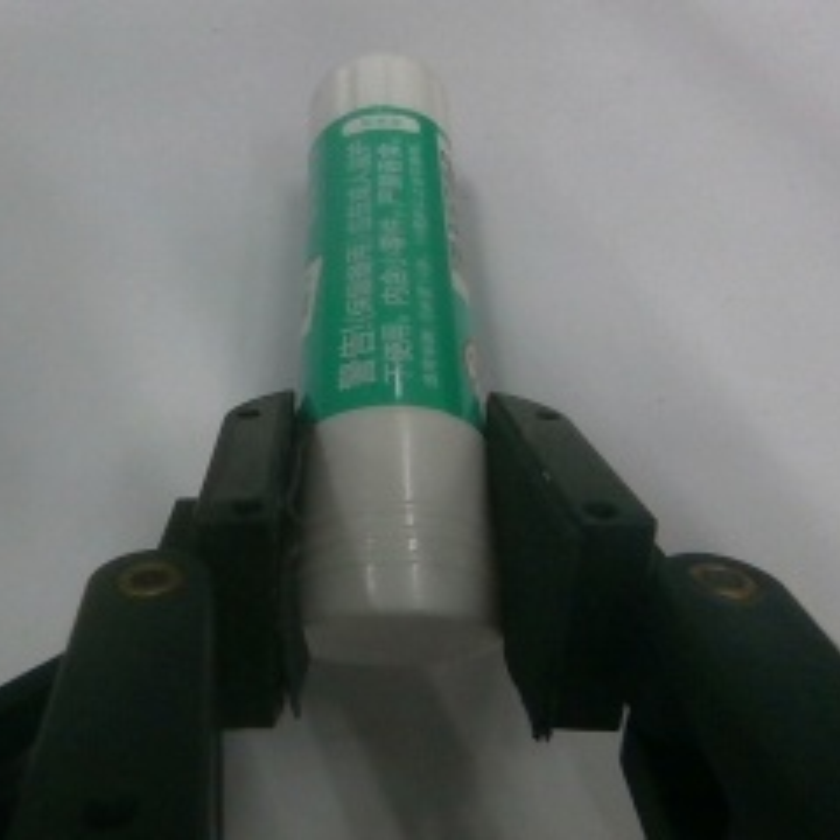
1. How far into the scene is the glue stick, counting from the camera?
2.9 inches
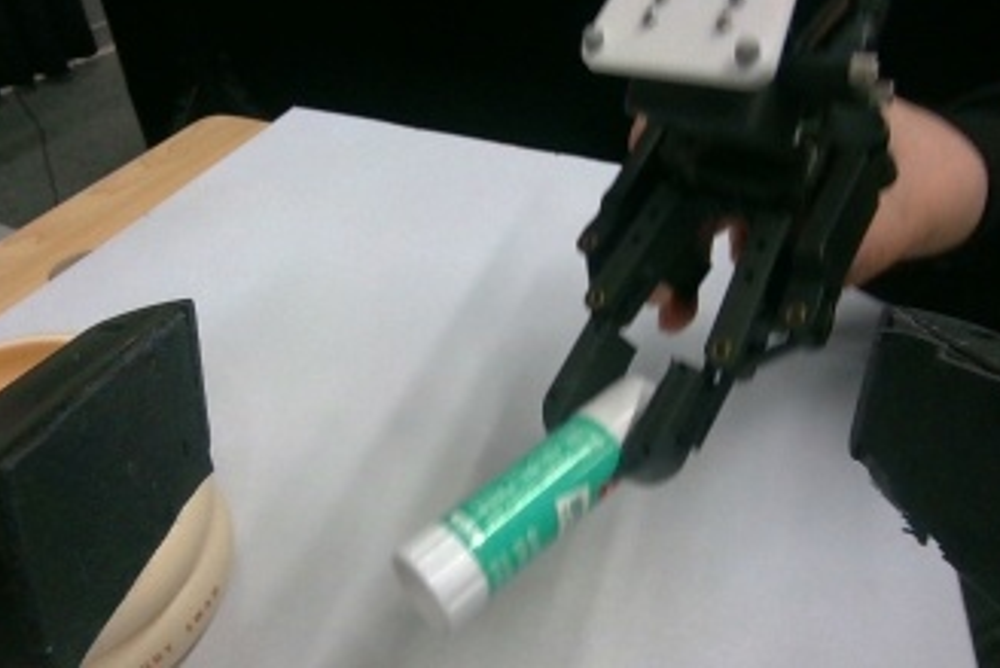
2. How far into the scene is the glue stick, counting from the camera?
6.9 inches
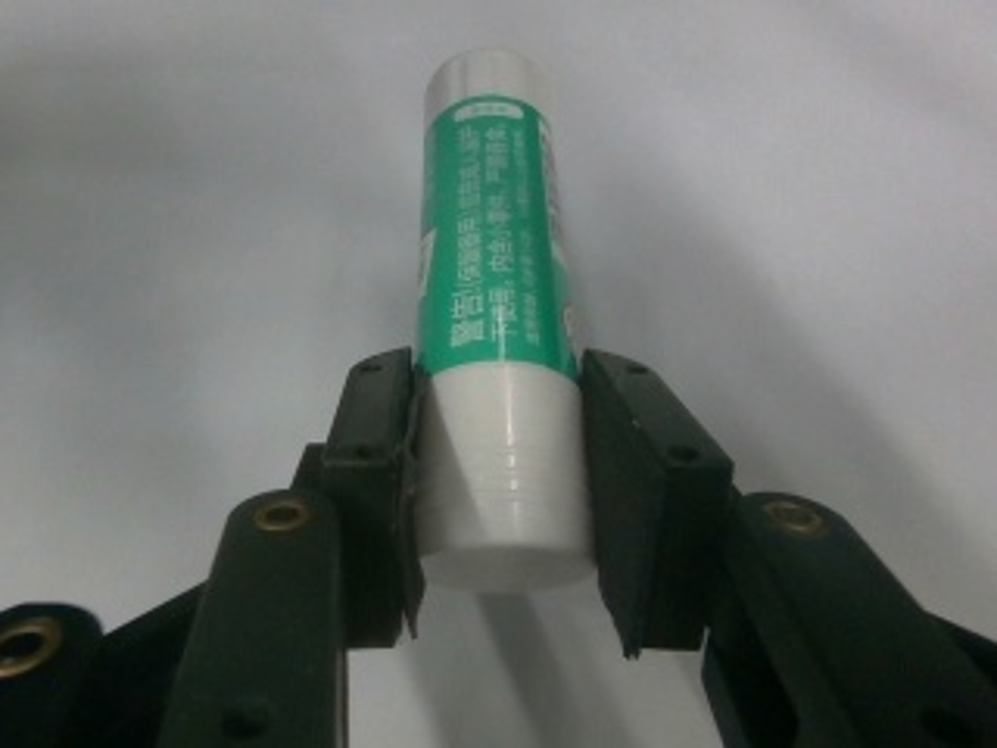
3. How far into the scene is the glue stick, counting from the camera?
2.9 inches
